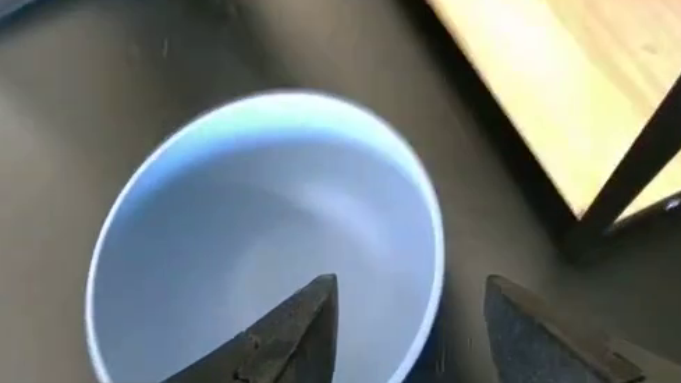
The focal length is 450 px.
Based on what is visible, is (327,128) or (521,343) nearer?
(521,343)

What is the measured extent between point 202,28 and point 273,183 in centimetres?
15.7

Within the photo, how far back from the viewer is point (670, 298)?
18.9 cm

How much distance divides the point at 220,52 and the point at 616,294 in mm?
283

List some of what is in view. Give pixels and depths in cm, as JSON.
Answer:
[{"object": "periwinkle bowl", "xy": [256, 231], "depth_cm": 25.1}]

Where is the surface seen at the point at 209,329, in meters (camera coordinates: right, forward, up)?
(-0.063, 0.219, -0.067)

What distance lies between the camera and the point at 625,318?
19.2cm

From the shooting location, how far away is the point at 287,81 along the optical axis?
0.296 metres

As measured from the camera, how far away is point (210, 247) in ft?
0.786

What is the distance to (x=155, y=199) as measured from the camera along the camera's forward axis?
0.720 feet

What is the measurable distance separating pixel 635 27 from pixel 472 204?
0.363 ft

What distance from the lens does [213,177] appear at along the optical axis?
9.25 inches

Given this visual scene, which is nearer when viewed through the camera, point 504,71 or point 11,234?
point 504,71

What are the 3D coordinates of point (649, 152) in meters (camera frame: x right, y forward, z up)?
(0.086, 0.120, 0.011)

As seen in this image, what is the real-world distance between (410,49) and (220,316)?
190mm

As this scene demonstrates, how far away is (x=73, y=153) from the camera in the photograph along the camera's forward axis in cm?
32.2

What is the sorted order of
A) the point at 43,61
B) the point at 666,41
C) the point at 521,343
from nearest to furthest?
the point at 521,343 → the point at 666,41 → the point at 43,61

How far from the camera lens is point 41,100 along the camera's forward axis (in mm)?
351
